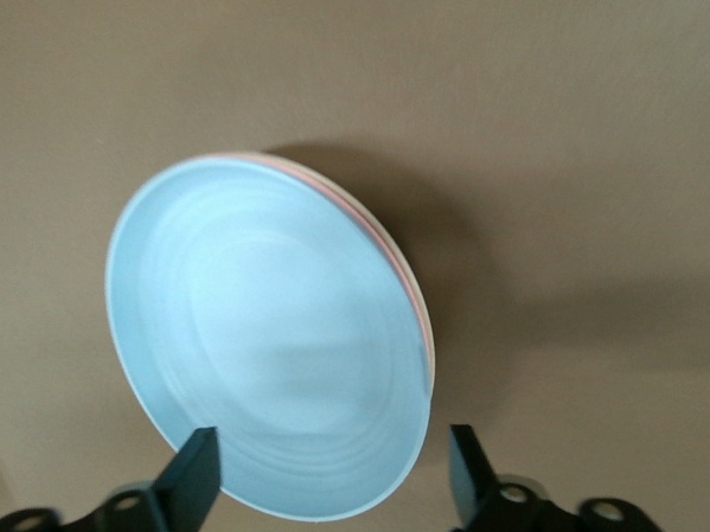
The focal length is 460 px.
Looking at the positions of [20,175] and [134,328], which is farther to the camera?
[20,175]

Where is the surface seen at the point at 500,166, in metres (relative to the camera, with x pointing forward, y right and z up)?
(0.205, 0.066, 0.045)

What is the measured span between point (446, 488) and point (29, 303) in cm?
34.4

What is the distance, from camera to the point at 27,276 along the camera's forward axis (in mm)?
359

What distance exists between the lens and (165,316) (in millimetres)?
275

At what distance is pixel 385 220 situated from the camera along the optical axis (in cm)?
22.8

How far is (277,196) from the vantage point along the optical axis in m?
0.23

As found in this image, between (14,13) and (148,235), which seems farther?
(14,13)

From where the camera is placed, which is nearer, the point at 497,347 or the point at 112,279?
the point at 497,347

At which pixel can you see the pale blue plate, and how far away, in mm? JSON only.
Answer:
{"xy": [267, 343], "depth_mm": 261}

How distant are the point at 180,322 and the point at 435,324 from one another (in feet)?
0.50

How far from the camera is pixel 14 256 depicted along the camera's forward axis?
0.36 metres

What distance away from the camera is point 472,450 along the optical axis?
0.13 m

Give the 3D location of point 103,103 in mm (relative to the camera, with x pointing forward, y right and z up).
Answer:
(285, -155, 100)

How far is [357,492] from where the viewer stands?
0.24m

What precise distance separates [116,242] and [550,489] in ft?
0.86

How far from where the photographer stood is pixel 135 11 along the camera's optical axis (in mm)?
260

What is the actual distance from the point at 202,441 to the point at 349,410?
0.12 metres

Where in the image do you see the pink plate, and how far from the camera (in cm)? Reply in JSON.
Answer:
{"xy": [400, 269], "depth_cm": 20.5}
